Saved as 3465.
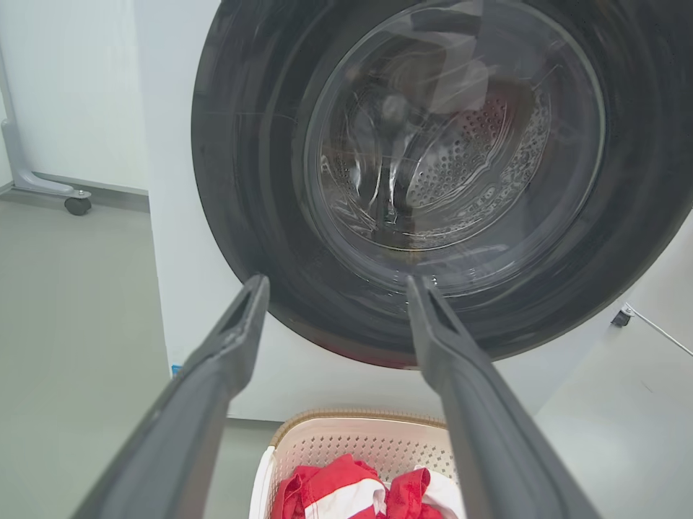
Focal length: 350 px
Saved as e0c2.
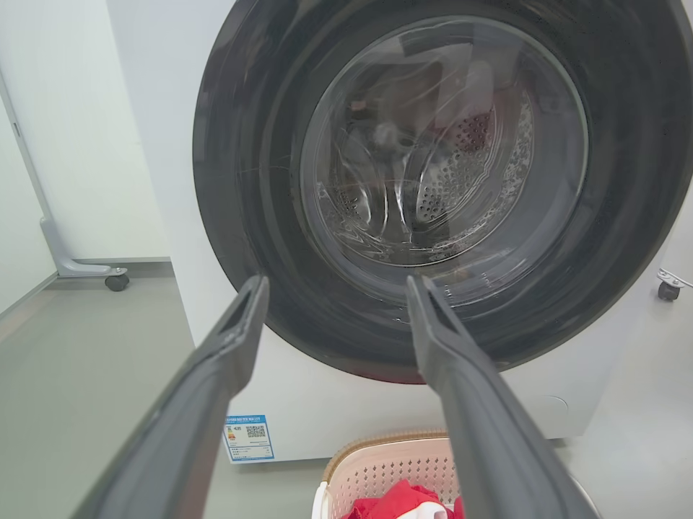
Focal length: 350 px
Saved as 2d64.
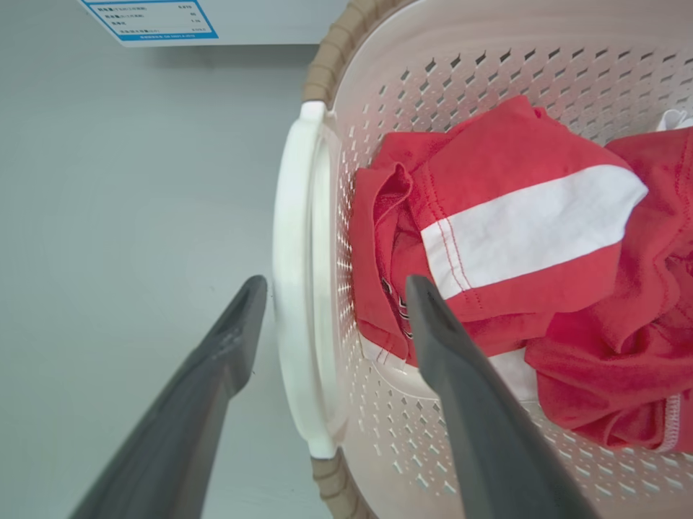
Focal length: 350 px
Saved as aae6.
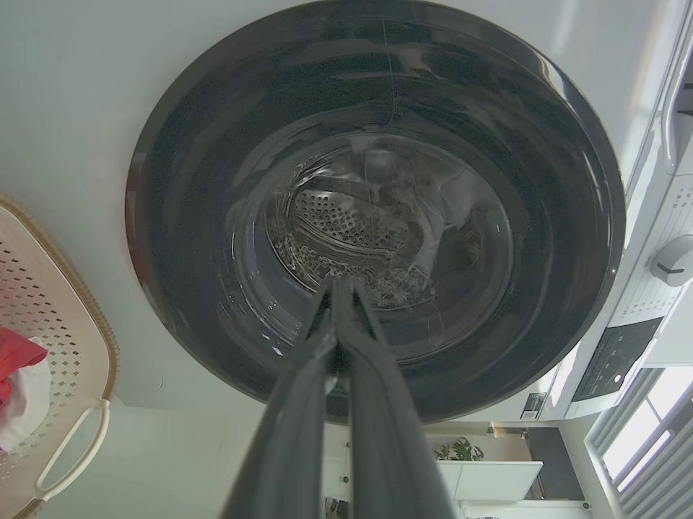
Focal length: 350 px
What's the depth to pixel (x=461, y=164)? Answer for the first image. 39.9 centimeters
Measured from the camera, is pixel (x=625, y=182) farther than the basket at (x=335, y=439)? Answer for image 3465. no
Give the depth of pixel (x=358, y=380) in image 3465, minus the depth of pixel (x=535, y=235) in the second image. 10.3 centimeters
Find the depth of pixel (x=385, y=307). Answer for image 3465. 42.8 centimeters
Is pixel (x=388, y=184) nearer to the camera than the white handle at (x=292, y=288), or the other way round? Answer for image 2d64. the white handle at (x=292, y=288)
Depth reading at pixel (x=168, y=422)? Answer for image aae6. 85.7 centimeters
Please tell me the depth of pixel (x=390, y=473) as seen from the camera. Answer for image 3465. 51.9 centimeters
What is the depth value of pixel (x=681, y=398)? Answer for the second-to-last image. 17.8 centimeters
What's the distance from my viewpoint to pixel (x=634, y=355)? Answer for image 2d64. 17.9 centimeters
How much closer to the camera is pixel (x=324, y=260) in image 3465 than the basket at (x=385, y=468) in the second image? 8.3 centimeters
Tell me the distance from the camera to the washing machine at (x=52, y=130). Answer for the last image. 33.9 centimeters
